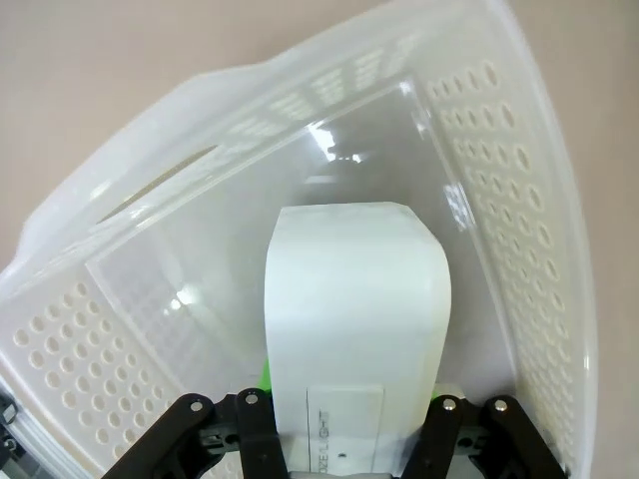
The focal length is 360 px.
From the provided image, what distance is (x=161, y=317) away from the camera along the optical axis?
0.575ft

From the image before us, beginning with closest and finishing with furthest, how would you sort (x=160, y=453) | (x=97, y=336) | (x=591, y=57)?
(x=160, y=453)
(x=591, y=57)
(x=97, y=336)

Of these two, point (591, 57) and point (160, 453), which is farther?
point (591, 57)

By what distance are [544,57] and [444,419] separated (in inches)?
5.78

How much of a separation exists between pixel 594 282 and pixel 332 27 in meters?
0.173

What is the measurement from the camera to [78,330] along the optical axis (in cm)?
14.5

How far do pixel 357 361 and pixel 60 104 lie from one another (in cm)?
20.3

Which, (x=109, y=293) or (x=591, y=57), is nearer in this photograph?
(x=591, y=57)

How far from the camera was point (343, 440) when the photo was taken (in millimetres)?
91

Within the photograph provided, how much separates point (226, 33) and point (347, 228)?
0.110 metres

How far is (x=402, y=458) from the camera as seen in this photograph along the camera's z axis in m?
0.093

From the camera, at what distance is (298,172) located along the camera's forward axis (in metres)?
0.150

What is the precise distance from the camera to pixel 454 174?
0.137 metres

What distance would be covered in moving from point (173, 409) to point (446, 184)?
5.12 inches

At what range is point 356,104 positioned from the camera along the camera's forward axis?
0.135m

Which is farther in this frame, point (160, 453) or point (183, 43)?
point (183, 43)

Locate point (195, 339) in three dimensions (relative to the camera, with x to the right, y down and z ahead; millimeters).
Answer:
(-62, 46, 179)

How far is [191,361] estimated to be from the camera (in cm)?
18.3

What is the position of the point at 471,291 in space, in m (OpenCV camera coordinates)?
(0.072, 0.019, 0.155)

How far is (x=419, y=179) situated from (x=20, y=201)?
24.4cm

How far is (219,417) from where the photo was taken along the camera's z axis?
0.098 metres

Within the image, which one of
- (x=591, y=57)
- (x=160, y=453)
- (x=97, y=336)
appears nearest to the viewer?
(x=160, y=453)

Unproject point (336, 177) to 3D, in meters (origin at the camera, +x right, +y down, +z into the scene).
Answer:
(0.010, -0.031, 0.149)
